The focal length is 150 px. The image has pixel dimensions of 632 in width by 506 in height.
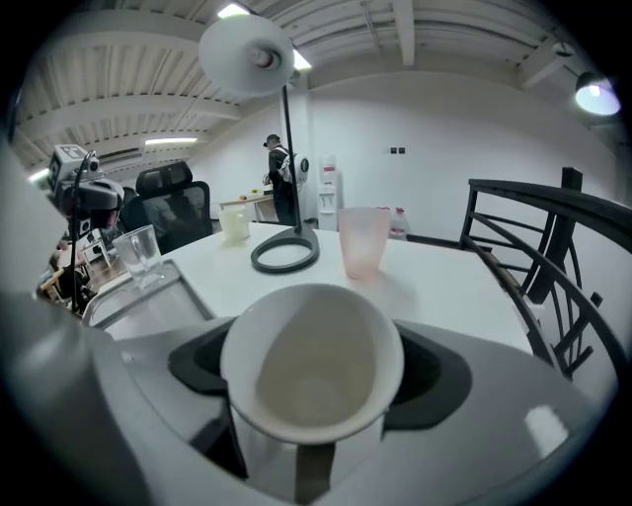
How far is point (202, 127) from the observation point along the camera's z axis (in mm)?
2729

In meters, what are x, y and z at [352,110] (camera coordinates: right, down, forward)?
(0.556, -2.083, 1.756)

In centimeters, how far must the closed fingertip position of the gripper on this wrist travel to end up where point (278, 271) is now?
16.1

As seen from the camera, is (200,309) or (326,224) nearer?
(200,309)

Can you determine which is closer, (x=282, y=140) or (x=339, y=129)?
(x=339, y=129)

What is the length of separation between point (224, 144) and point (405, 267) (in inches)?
178.59

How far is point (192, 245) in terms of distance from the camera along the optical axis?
0.427 metres

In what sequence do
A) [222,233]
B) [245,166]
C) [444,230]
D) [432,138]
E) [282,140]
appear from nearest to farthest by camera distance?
1. [222,233]
2. [432,138]
3. [444,230]
4. [282,140]
5. [245,166]

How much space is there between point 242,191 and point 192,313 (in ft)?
12.470

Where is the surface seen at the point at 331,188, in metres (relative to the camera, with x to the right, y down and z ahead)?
(0.230, -0.858, 2.080)

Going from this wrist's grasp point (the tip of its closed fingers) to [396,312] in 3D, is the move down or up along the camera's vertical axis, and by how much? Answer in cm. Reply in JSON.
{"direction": "down", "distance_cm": 2.7}

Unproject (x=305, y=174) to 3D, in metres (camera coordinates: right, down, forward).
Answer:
(-0.128, -0.941, 1.814)

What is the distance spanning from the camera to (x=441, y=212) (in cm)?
175.2

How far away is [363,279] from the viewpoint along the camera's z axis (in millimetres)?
228

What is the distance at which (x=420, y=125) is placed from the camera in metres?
1.445

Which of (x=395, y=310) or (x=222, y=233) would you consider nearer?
(x=395, y=310)

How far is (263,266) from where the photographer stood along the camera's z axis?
0.266 m

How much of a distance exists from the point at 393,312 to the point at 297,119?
289.9cm

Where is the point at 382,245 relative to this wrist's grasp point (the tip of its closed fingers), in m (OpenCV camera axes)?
(0.102, -0.055, 0.093)

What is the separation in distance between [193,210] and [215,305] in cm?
83.3

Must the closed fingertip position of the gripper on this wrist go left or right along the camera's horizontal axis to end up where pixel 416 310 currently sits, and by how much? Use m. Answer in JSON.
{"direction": "right", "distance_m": 0.132}

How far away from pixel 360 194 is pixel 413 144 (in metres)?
1.065

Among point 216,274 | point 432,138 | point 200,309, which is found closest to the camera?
point 200,309

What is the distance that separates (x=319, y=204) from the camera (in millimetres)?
2232

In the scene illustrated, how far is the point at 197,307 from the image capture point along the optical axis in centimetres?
16.2

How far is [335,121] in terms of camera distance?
1.917 meters

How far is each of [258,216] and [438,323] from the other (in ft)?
12.796
